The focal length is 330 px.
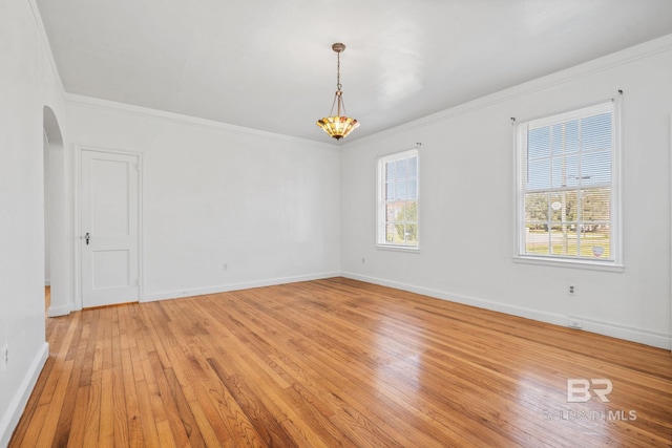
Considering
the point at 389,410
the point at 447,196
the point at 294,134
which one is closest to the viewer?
the point at 389,410

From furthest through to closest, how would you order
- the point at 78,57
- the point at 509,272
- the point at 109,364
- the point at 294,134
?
the point at 294,134 > the point at 509,272 > the point at 78,57 > the point at 109,364

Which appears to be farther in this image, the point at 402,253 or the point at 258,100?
the point at 402,253

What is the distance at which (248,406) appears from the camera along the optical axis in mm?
2102

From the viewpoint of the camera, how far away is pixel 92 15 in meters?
2.69

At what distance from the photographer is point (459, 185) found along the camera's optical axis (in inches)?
189

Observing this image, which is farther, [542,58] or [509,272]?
[509,272]

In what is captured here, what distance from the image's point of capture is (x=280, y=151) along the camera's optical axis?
632 cm

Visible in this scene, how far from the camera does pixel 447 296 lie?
194 inches

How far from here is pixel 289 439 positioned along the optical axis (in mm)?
1785

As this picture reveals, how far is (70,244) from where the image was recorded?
437cm

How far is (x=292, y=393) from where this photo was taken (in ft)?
7.39

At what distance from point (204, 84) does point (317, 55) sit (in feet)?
5.26

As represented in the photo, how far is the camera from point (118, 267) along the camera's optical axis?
4.72 m

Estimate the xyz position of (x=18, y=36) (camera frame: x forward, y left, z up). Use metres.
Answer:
(2.14, 2.07, 1.23)

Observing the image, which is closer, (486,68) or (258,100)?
(486,68)

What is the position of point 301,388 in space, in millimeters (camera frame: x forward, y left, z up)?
(2330, 243, -1174)

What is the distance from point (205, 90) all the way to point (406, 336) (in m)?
3.85

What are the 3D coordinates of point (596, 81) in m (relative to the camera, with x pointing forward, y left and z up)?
(3.47, -2.77, 1.52)

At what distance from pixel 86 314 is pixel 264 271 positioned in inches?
105

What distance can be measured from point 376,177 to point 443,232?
6.06 feet

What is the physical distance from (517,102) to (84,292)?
6259 millimetres

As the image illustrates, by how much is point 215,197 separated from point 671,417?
18.5 ft
